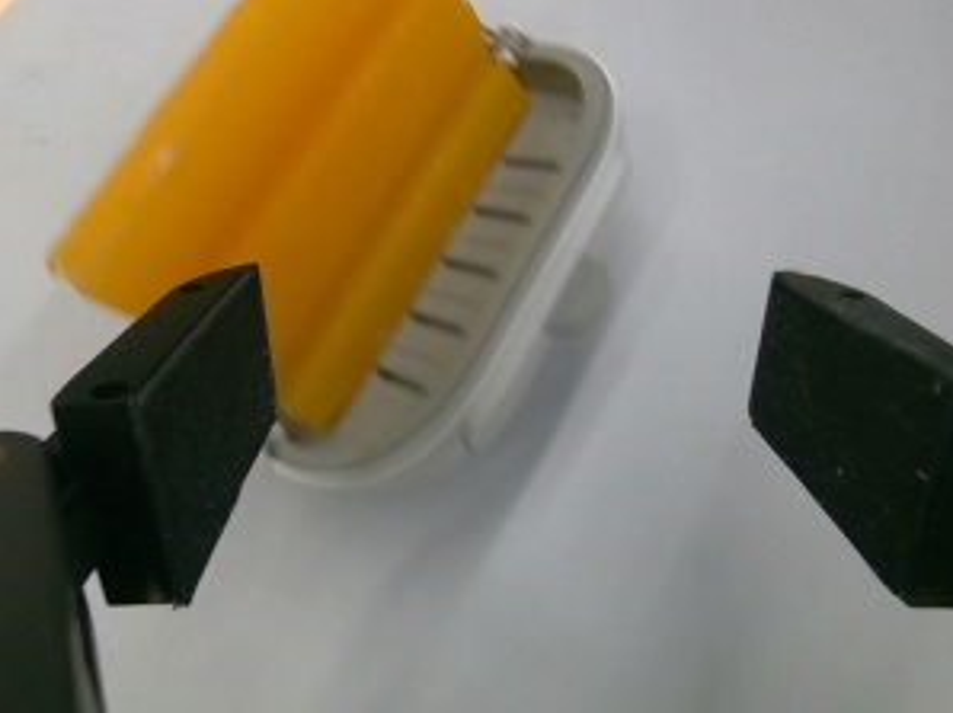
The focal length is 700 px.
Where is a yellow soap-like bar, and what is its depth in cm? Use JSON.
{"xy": [305, 167], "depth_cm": 16.1}
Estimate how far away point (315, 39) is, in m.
0.158
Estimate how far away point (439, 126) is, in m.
0.178
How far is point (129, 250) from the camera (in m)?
0.144
